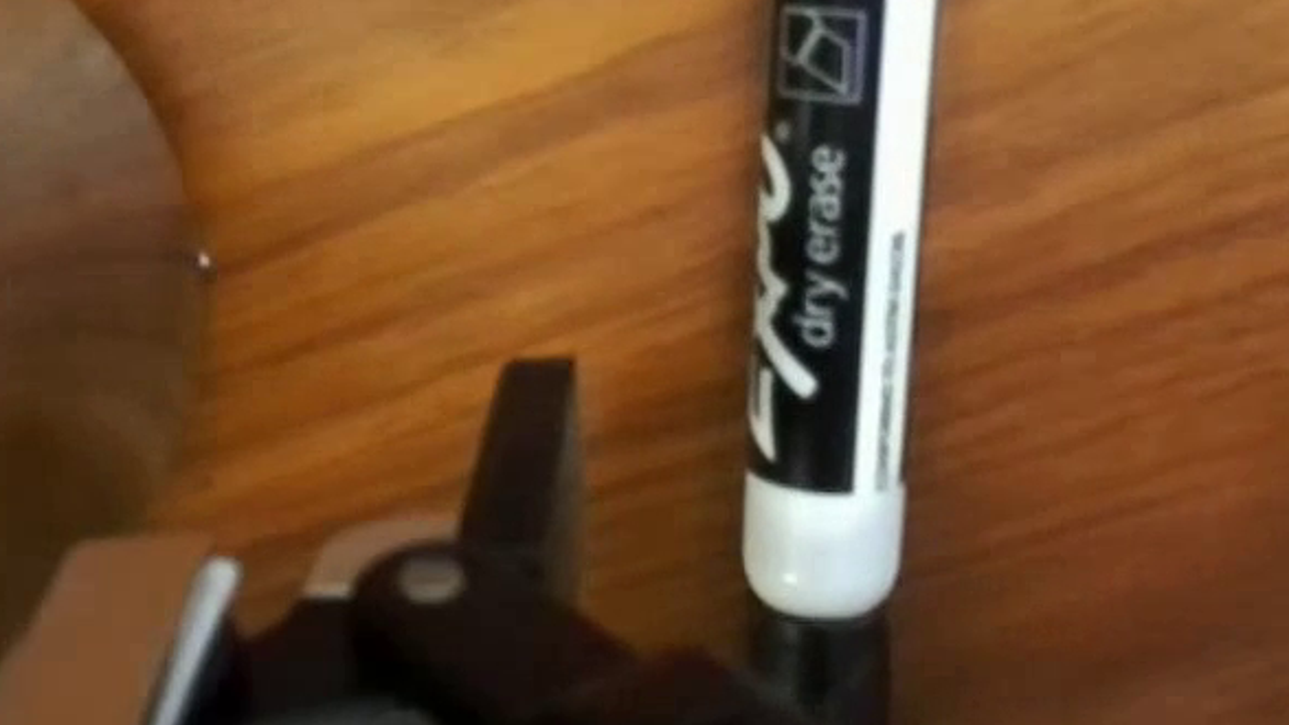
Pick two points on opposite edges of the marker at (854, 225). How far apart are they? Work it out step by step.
Real span: about 1.7 cm
Opposite edges: (757, 218), (921, 231)
Apparent span = sqrt((921 - 757)^2 + (231 - 218)^2) = 165 px
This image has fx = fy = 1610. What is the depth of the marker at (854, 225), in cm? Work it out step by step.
Distance from the camera = focal length * real span / apparent span = 1610 * 1.7 / 165 = 16.6 cm
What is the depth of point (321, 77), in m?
0.178
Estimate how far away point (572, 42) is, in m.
0.176
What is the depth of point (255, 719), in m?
0.109
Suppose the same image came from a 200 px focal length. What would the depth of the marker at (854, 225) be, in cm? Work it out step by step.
Distance from the camera = focal length * real span / apparent span = 200 * 1.7 / 165 = 2.1 cm
